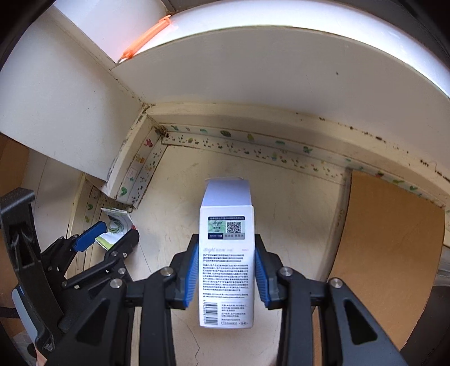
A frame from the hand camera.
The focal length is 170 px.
- depth of the white carton located at x=227, y=220: 10.0 cm
- width (the white carton located at x=227, y=220): 3.2 cm
